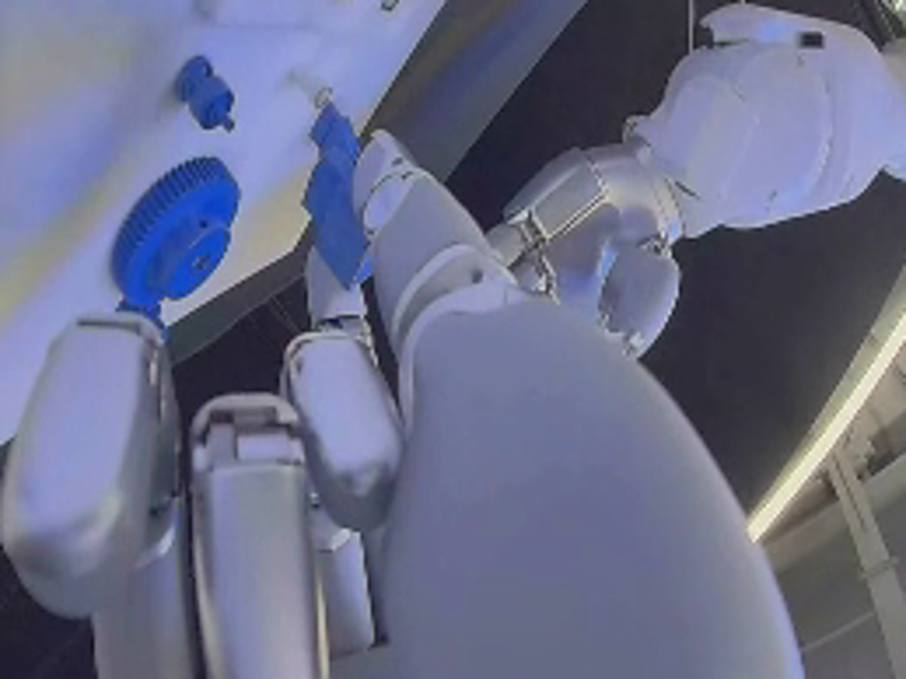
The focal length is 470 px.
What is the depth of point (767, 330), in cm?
104.7
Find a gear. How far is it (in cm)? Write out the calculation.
Pixel: (173, 232)
Edge pixels: (120, 292), (234, 178)
Size in pixels = √((234 - 120)² + (292 - 178)²) = 161 px
True size ≈ 5.9 cm
Distance = focal length × true size / size in pixels = 470 × 5.9 / 161 = 17.2 cm
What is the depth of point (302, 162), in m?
0.26
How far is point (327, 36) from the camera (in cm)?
18.2
